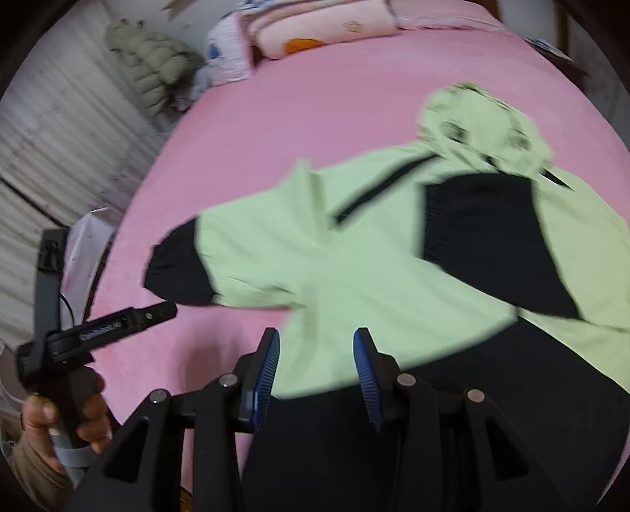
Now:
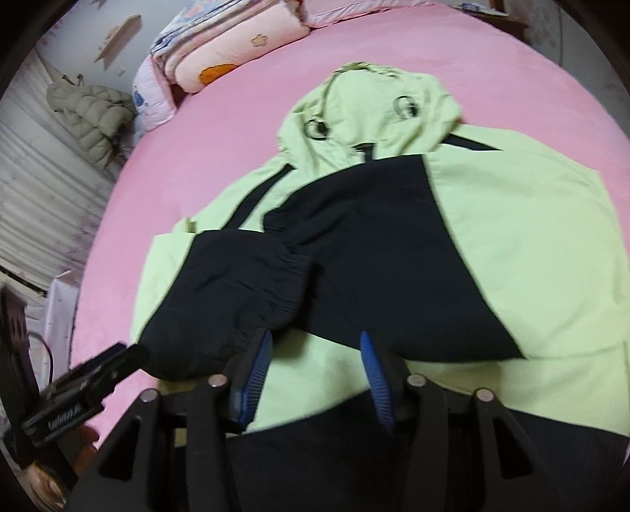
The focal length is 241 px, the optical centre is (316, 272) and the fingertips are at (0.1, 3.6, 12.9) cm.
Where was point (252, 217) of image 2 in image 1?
[407, 185]
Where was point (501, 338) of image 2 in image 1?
[567, 304]
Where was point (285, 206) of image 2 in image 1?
[446, 185]
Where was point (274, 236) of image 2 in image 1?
[435, 205]
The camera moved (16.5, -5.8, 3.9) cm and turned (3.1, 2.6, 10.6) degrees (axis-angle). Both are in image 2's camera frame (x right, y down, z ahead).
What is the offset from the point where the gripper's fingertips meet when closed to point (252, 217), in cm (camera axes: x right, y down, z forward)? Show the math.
In image 1: (407, 185)
Lens distortion: too large to triangulate
Estimated depth ~ 27.6 cm
Right of the camera ~ -7.8 cm
Down from the camera ~ -6.5 cm
From the fingertips = (right, down, depth) - fingertips = (-7.8, -6.5, 27.6) - (0.1, 3.6, 12.9) = (-7.9, -10.1, 14.7) cm
If I closed now, would that point be between the fingertips? no
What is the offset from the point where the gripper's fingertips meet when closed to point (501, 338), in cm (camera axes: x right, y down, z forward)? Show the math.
In image 1: (567, 304)
Lens distortion: too large to triangulate
Estimated depth ~ 13.5 cm
Right of the camera ~ 13.6 cm
Down from the camera ~ 4.9 cm
From the fingertips = (right, down, depth) - fingertips = (13.6, 4.9, 13.5) - (0.1, 3.6, 12.9) = (13.5, 1.3, 0.6) cm
If I closed now, would that point be between the fingertips? no
